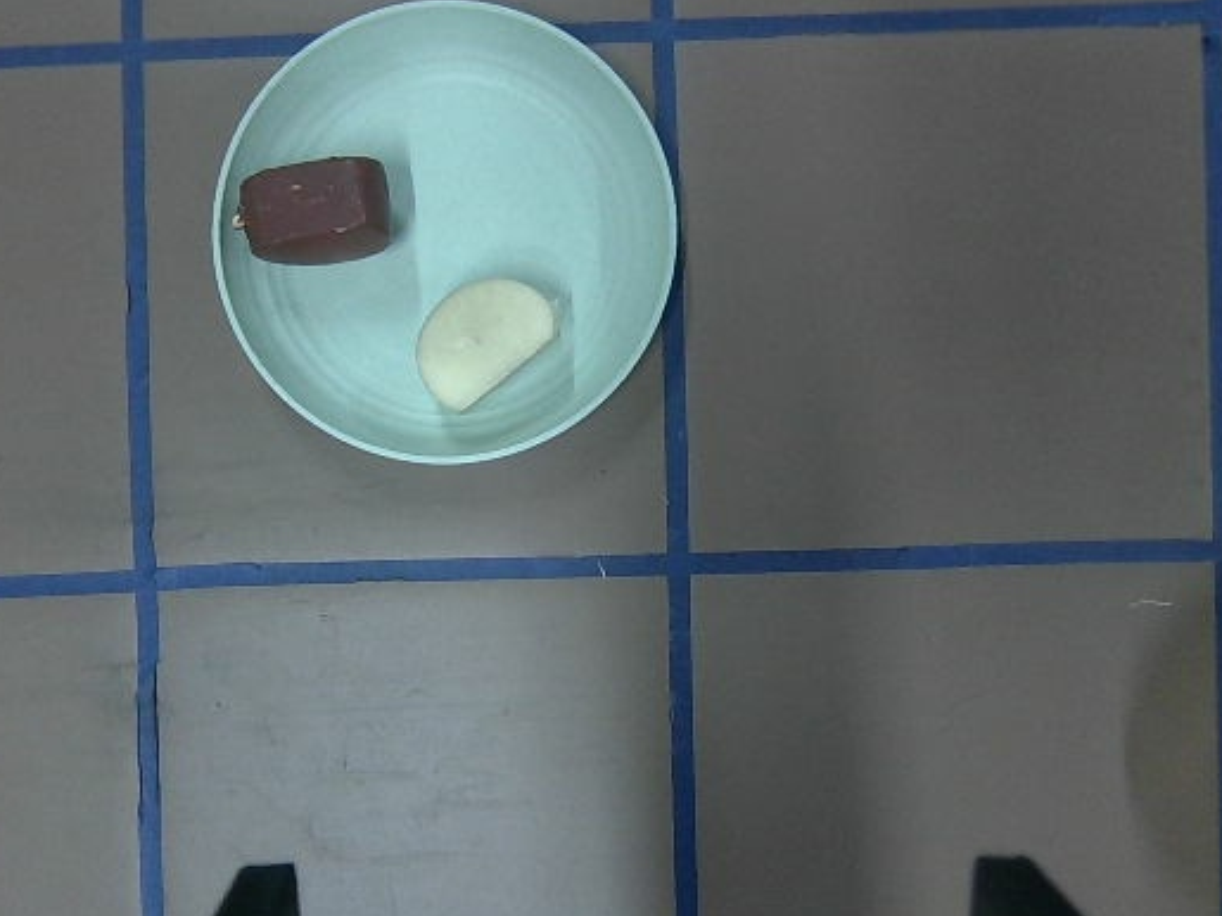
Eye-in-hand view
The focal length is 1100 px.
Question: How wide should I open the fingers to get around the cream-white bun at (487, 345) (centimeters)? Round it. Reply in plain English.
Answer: To grasp the cream-white bun at (487, 345), the gripper must open about 5 centimeters.

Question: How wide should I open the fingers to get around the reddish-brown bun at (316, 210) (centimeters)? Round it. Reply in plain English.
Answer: To grasp the reddish-brown bun at (316, 210), the gripper must open about 4 centimeters.

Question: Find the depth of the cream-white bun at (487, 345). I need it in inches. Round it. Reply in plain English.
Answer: The z-distance from the camera to the cream-white bun at (487, 345) is 19 inches.

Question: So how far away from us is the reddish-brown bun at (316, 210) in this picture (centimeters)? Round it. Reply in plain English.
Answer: The range from the camera to the reddish-brown bun at (316, 210) is 46 centimeters.

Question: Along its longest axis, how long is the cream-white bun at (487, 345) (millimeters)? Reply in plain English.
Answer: Tip to tip, the cream-white bun at (487, 345) measures about 66 millimeters.

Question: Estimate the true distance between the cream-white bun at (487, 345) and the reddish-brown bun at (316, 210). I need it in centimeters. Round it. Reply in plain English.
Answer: The vector from the cream-white bun at (487, 345) to the reddish-brown bun at (316, 210) has a length of 9 centimeters.

